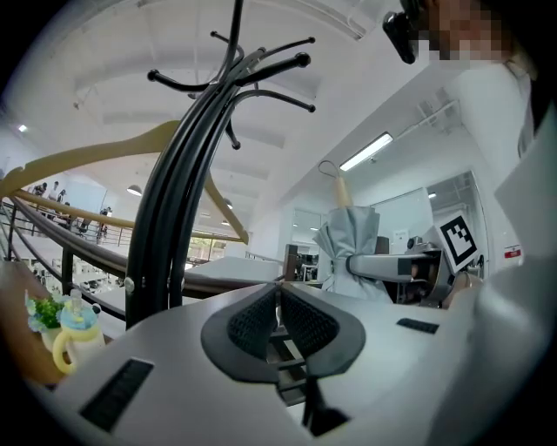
Give the depth of the surface at column 349, row 259 relative to the camera. Measure in cm. Reply in plain English.
The surface at column 349, row 259 sits 15 cm from the camera.

Give the depth of the surface at column 181, row 115 relative to the camera. Measure in cm. Reply in plain English.
The surface at column 181, row 115 sits 210 cm from the camera.

Give the depth of the surface at column 251, row 172 relative to the camera. Measure in cm. Reply in plain English.
The surface at column 251, row 172 sits 421 cm from the camera.

Give the depth of the surface at column 214, row 267 relative to the camera. Measure in cm. Reply in plain English.
The surface at column 214, row 267 sits 169 cm from the camera.

Give the depth of the surface at column 236, row 167 relative to the camera. Measure in cm. Reply in plain English.
The surface at column 236, row 167 sits 400 cm from the camera.

